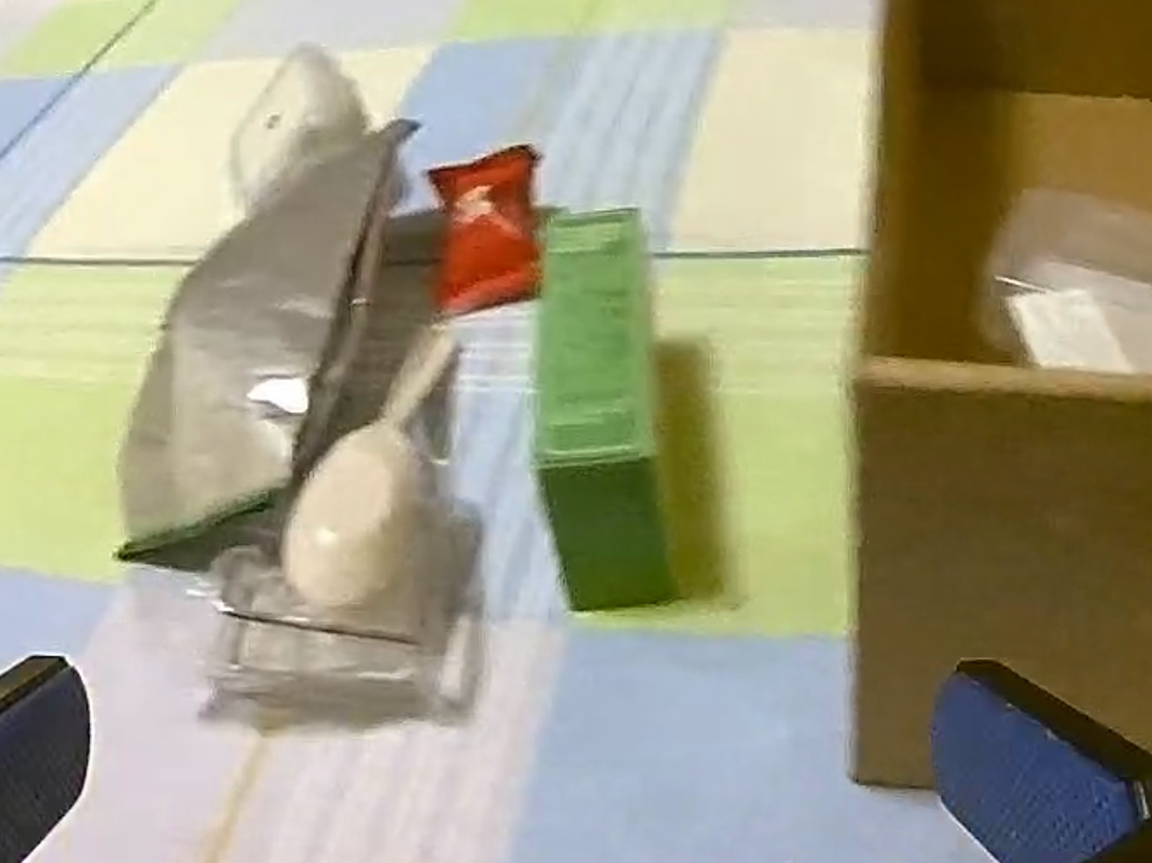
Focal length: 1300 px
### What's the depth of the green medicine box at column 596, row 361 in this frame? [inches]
roughly 14 in

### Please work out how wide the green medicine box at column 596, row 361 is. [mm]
roughly 31 mm

